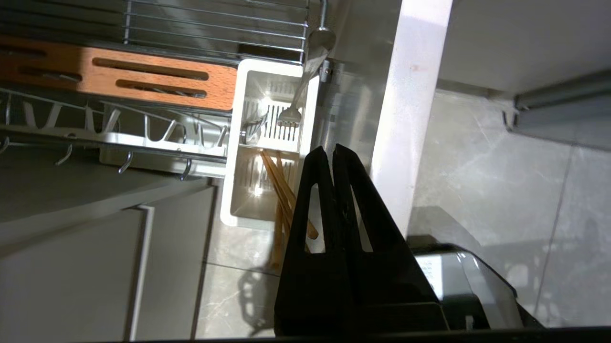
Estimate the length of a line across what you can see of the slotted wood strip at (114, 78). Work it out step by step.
True size ≈ 4.8 cm
Endpoints: (113, 96), (118, 50)
Apparent size = sqrt((118 - 113)^2 + (96 - 50)^2) = 46 px
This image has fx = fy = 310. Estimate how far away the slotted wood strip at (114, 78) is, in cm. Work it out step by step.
Distance from the camera = focal length * true size / apparent size = 310 * 4.8 / 46 = 32.3 cm
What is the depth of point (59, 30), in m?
0.34
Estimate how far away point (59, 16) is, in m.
0.35
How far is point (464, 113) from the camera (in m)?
0.87
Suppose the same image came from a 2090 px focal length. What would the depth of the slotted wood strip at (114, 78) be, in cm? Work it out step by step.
Distance from the camera = focal length * true size / apparent size = 2090 * 4.8 / 46 = 218.1 cm
